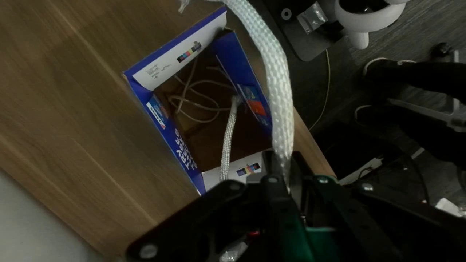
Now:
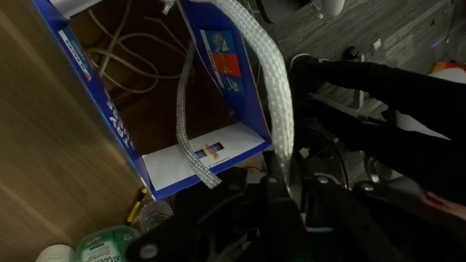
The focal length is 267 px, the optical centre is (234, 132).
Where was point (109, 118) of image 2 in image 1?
[176, 151]
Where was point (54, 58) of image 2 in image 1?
hidden
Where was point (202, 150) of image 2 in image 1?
[244, 169]
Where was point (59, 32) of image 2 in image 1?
[147, 104]
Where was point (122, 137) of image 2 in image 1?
[184, 162]
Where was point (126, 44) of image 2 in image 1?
[195, 88]
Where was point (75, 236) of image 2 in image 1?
hidden
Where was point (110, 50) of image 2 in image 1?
[184, 95]
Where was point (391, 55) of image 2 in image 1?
out of view
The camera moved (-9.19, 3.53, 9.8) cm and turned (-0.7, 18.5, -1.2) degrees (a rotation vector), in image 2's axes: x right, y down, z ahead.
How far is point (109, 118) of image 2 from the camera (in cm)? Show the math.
In image 1: (176, 151)
Lens distortion: small
With the camera's turn undone = (176, 151) rotated by (0.7, -18.5, 1.2) degrees = (75, 148)
Shift in x = 75 - 109 = -34 px
Pixels from centre = 75 - 234 = -159 px
Depth = (focal length * move right - pixels from centre * move ahead) / shift = (267 * (-9.19) - (-159) * 9.8) / (-34) = (-2453.73 - (-1558.2)) / (-34) = -895.53 / (-34) = 26.3 cm
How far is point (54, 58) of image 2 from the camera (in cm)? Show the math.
In image 1: hidden, so can't triangulate
Depth by eye: about 39.9 cm
